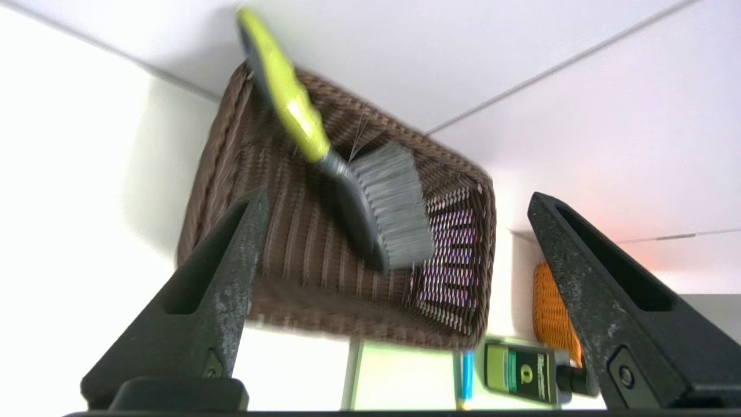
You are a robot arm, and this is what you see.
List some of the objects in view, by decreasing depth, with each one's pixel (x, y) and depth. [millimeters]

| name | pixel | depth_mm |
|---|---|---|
| blue pen | [468, 365] | 469 |
| green and black bottle | [543, 375] | 432 |
| brown woven basket | [311, 278] | 382 |
| green and black brush | [380, 197] | 360 |

